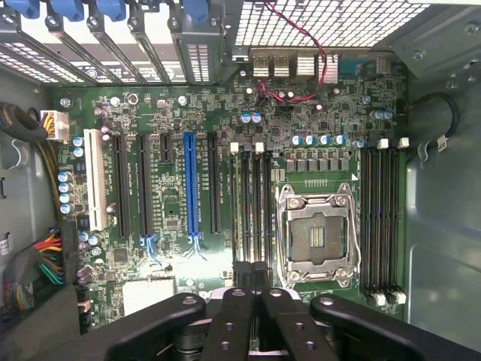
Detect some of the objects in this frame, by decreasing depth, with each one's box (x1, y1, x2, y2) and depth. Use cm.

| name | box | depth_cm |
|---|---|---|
| black expansion slot | [240, 151, 251, 262] | 27.4 |
| black expansion slot | [262, 152, 272, 280] | 27.1 |
| black expansion slot | [252, 152, 262, 262] | 27.0 |
| green motherboard | [53, 66, 406, 327] | 26.9 |
| blue expansion slot | [183, 132, 200, 247] | 26.3 |
| black expansion slot | [207, 133, 221, 234] | 26.2 |
| black expansion slot | [159, 134, 174, 163] | 25.6 |
| black expansion slot | [113, 135, 131, 239] | 25.5 |
| black expansion slot | [137, 135, 153, 236] | 25.4 |
| white expansion slot | [83, 129, 107, 231] | 24.5 |
| multicolored wire bundle | [33, 229, 64, 285] | 22.8 |
| multicolored wire bundle | [41, 113, 55, 135] | 22.8 |
| multicolored wire bundle | [4, 282, 34, 311] | 19.5 |

